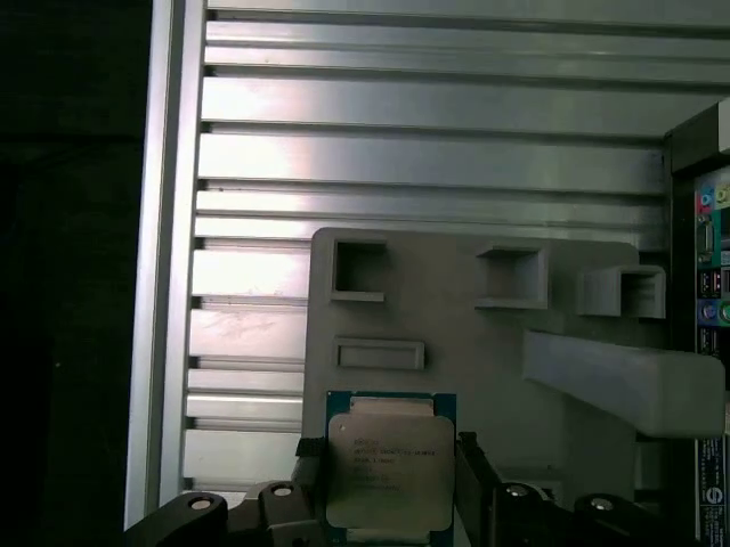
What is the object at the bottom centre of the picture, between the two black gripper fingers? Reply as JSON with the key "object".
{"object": "computer processor"}
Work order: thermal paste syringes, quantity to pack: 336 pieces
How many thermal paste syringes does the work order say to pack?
The work order says to pack 336 pieces.
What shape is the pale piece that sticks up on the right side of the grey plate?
It is a long rectangular bar with rounded corners at its end.
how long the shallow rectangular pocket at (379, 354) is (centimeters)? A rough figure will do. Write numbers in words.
five centimetres
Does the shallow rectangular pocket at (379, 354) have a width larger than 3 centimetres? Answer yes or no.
no
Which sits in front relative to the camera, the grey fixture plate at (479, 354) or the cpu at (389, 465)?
the cpu
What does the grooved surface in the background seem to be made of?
Metal, probably aluminium
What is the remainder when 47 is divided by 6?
Five
